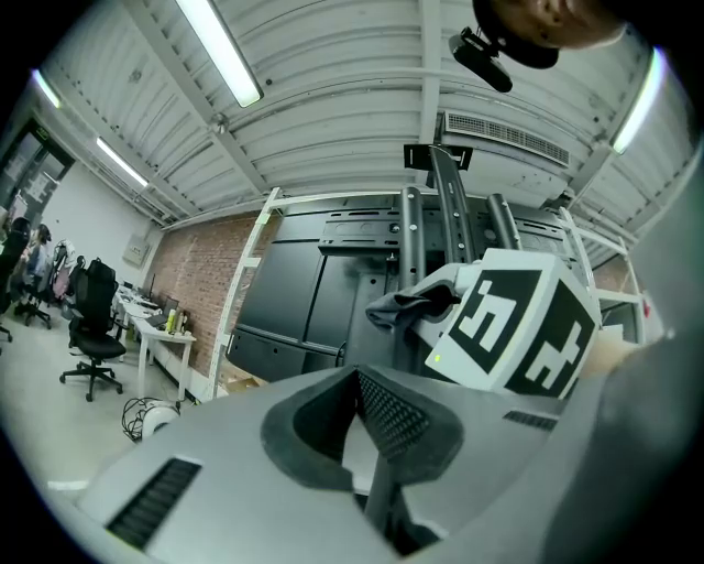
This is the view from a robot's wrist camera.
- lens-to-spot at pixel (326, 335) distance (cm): 38.9
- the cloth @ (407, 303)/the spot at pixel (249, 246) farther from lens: spot at pixel (249, 246)
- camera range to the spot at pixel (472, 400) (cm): 5.3
